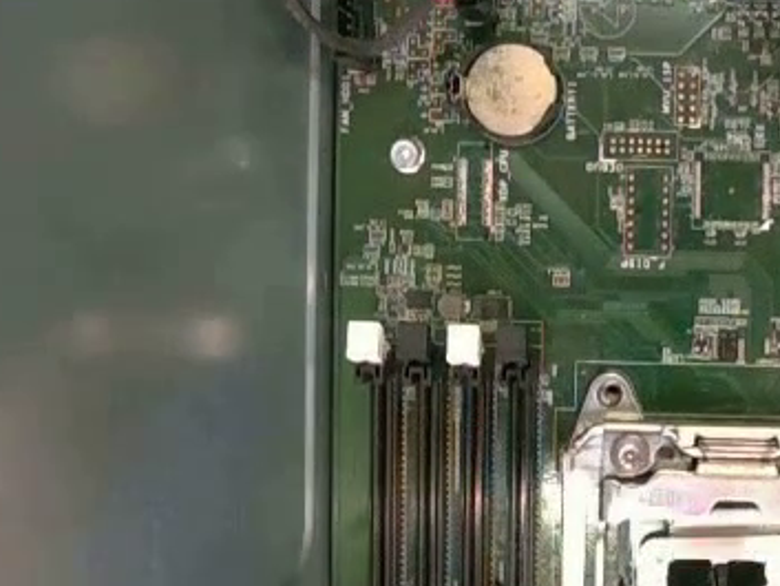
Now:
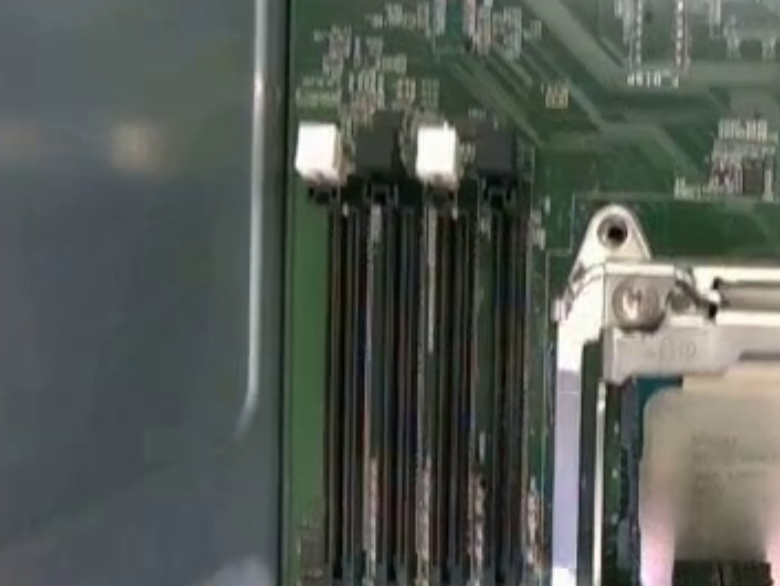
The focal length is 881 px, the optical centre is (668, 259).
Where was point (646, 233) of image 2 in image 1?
[637, 394]
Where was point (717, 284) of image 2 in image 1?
[698, 440]
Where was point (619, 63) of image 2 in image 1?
[614, 249]
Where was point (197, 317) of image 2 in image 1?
[268, 486]
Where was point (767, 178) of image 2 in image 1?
[740, 346]
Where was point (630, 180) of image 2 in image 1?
[624, 348]
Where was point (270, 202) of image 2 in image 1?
[320, 370]
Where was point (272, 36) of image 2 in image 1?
[320, 230]
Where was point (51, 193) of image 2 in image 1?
[170, 430]
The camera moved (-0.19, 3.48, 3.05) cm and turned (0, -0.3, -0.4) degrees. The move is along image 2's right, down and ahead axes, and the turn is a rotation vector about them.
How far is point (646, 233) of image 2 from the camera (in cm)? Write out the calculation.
In image 1: (637, 394)
Lens distortion: small
Without the rotation = (637, 394) rotated by (0, 0.3, 0.4) degrees = (641, 394)
Parallax in y = 394 - 233 = 161 px
Pixels from centre = 394 - 259 = 135 px
Depth = (focal length * move down - pixels from centre * move ahead) / parallax = (881 * 3.48 - 135 * 3.05) / 161 = (3065.88 - 411.75) / 161 = 2654.13 / 161 = 16.5 cm
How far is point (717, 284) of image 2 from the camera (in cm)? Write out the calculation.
In image 1: (698, 440)
Lens distortion: small
Without the rotation = (698, 440) rotated by (0, 0.3, 0.4) degrees = (701, 440)
Parallax in y = 440 - 284 = 156 px
Pixels from centre = 440 - 259 = 181 px
Depth = (focal length * move down - pixels from centre * move ahead) / parallax = (881 * 3.48 - 181 * 3.05) / 156 = (3065.88 - 552.05) / 156 = 2513.83 / 156 = 16.1 cm
